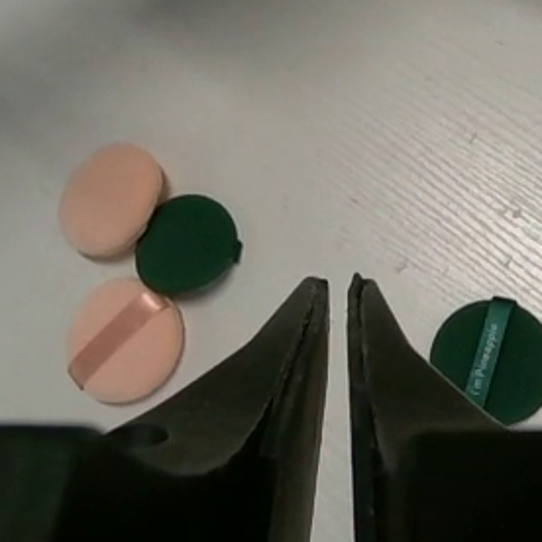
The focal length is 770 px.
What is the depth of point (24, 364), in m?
0.38
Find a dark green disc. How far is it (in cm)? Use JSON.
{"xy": [189, 244], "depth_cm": 36.8}
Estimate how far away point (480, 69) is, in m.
0.36
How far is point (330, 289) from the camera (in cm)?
35.1
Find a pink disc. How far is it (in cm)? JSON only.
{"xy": [124, 346], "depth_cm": 36.0}
